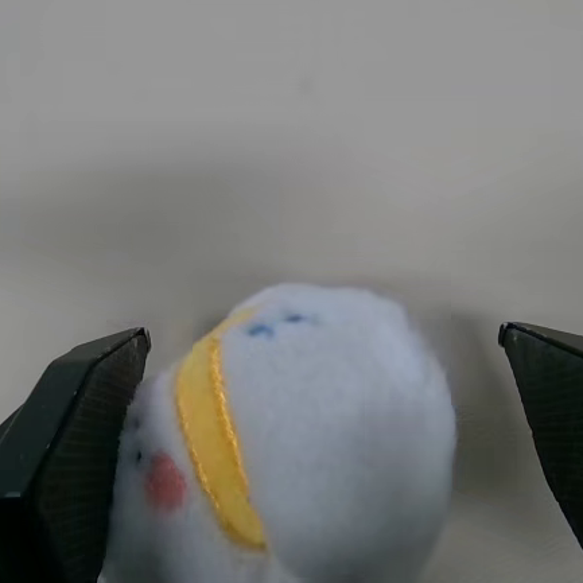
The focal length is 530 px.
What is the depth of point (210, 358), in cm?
7.9
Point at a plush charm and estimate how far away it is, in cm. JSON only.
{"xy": [283, 486], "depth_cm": 7.0}
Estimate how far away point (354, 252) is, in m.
0.114
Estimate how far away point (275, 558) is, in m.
0.071
